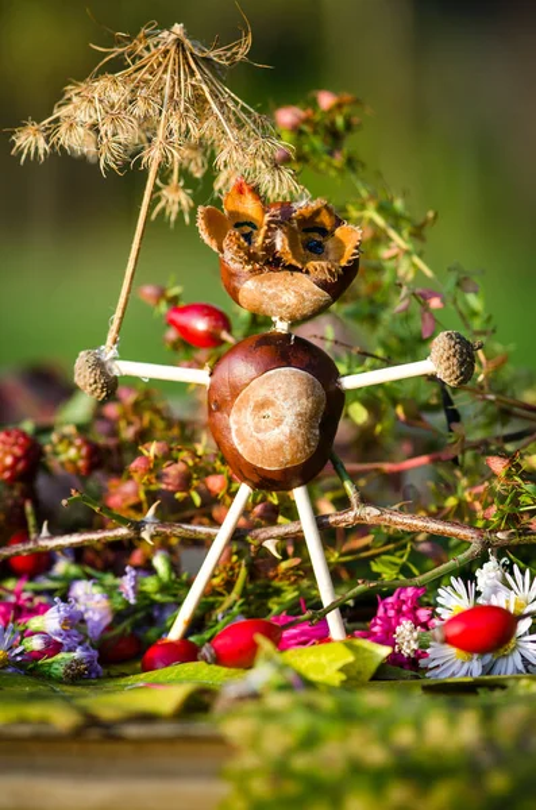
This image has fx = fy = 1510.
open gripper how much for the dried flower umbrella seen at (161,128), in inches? 2.2 inches
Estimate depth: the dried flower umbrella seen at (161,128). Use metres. 0.324 metres
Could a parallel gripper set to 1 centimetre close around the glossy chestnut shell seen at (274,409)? No
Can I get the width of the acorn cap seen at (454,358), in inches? 0.4 inches
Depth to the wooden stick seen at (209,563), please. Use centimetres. 32.4 centimetres
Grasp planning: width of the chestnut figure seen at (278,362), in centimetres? 8.2 centimetres
